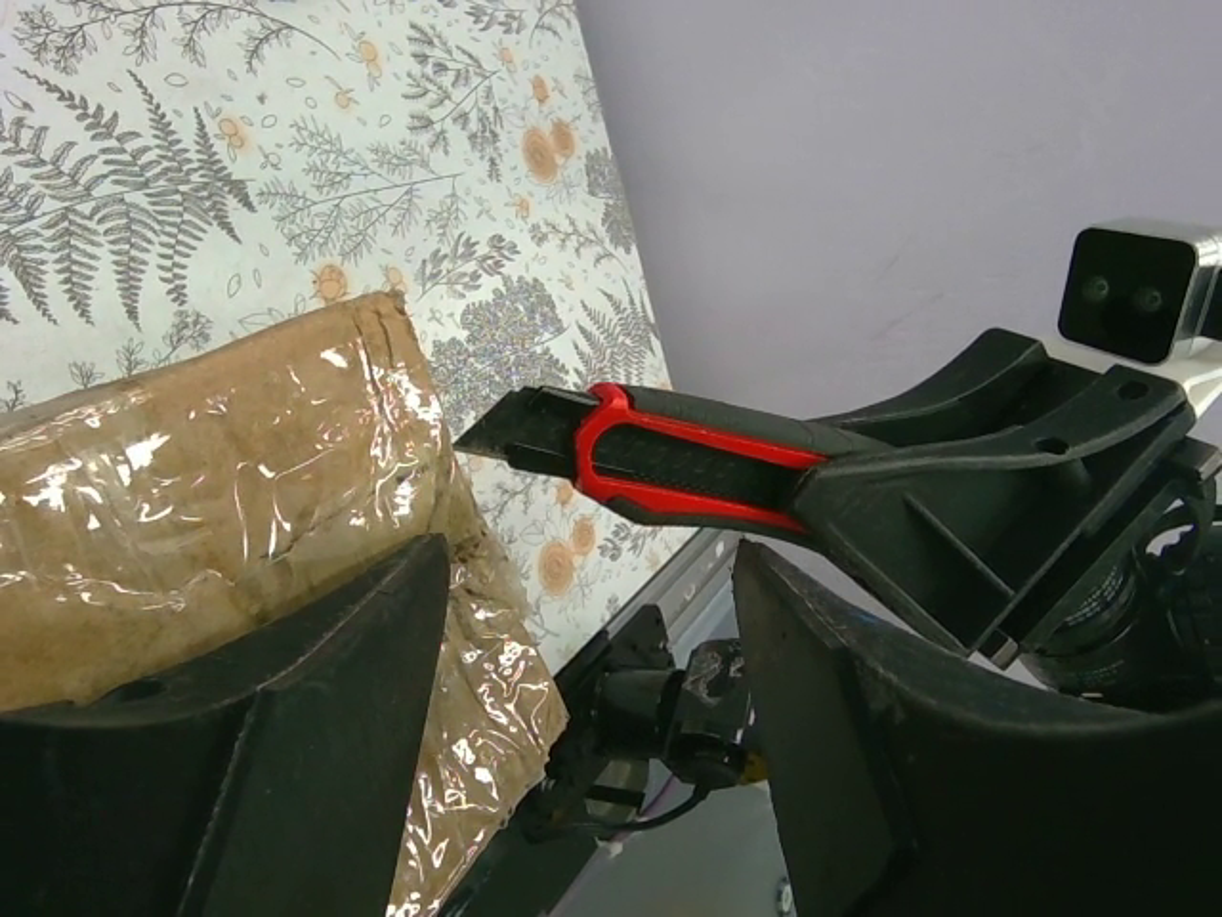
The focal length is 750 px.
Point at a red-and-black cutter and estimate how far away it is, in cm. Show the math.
Pixel: (659, 457)
Edge pixels: (650, 524), (677, 394)
Span in the image = sqrt((677 - 650)^2 + (524 - 394)^2) = 133 px
True span: about 3.2 cm
Depth = focal length * true span / span in the image = 750 * 3.2 / 133 = 18.0 cm
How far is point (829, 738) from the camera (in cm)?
8.9
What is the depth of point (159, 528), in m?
0.103
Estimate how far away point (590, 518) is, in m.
0.565
